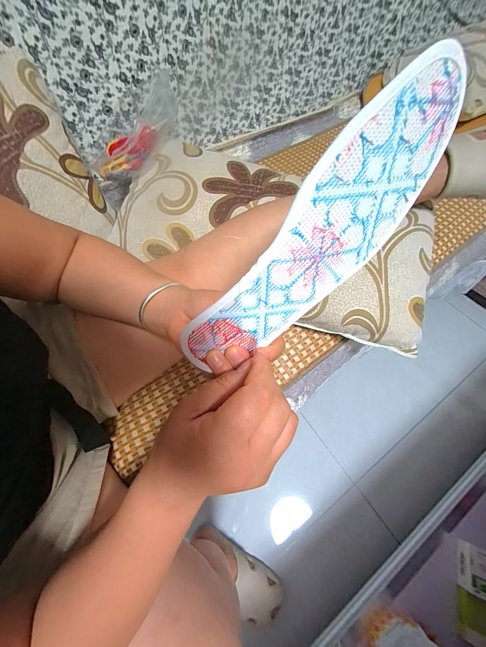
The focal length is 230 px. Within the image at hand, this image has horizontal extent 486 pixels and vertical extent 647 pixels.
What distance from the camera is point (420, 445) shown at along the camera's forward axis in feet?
2.601

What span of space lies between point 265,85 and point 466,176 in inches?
24.46

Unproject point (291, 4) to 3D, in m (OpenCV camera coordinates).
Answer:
(0.127, -0.835, 0.608)

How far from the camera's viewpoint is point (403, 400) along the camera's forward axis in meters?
0.835

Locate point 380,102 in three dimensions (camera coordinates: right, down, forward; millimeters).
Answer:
(69, -111, 117)

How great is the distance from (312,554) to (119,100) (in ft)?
4.237

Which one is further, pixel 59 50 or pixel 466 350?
pixel 466 350

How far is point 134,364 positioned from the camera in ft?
1.184

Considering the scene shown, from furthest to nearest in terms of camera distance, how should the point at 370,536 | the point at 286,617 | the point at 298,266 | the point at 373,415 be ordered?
the point at 373,415 > the point at 370,536 > the point at 286,617 > the point at 298,266

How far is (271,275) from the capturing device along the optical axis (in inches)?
6.23

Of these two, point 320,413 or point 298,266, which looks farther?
point 320,413

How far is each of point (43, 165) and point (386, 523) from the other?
117.4 centimetres

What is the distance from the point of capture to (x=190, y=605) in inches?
10.11

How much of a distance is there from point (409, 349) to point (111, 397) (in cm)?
50.7

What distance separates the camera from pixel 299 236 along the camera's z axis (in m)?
0.145

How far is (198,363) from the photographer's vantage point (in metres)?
0.206

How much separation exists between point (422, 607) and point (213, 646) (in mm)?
538

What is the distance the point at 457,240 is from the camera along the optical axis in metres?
0.565

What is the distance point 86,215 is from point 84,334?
29.5cm

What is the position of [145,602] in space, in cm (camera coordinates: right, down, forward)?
(-8.0, 22.8, 19.0)

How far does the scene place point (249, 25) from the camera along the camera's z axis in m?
0.579

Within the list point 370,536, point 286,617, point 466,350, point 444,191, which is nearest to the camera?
point 444,191

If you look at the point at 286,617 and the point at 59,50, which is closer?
the point at 59,50
